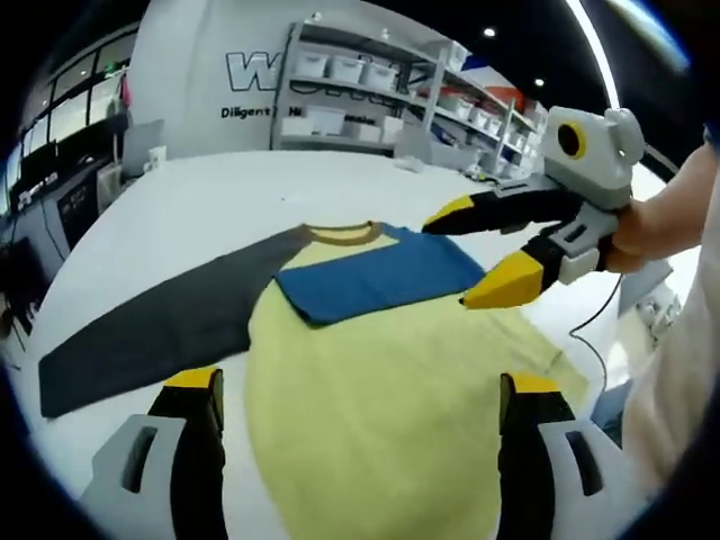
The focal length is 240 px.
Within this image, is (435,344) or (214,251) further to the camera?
(214,251)

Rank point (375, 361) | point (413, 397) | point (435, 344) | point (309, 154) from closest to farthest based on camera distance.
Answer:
point (413, 397)
point (375, 361)
point (435, 344)
point (309, 154)

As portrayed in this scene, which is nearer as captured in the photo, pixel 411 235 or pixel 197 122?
pixel 411 235

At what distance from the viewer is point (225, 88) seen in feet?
5.132

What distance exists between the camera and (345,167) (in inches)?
30.56

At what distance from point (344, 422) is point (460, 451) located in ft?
0.323

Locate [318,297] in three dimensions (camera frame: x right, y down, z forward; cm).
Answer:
(-4.9, 3.0, 25.1)

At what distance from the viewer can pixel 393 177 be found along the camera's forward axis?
0.785 meters

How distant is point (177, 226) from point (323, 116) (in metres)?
2.154

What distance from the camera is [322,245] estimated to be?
332 mm

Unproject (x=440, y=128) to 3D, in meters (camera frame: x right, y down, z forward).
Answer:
(1.123, -2.095, 2.986)

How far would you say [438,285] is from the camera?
1.022 feet

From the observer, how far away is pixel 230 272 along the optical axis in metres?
0.252

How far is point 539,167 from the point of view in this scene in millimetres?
3716

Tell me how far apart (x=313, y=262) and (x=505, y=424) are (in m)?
0.271

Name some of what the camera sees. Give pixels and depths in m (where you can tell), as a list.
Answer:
- dark grey sleeve [158, 326]
- white table [225, 186]: 0.475 m
- tan collar [343, 235]: 0.367 m

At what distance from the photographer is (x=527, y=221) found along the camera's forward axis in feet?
0.562

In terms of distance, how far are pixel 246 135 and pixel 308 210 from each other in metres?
2.332
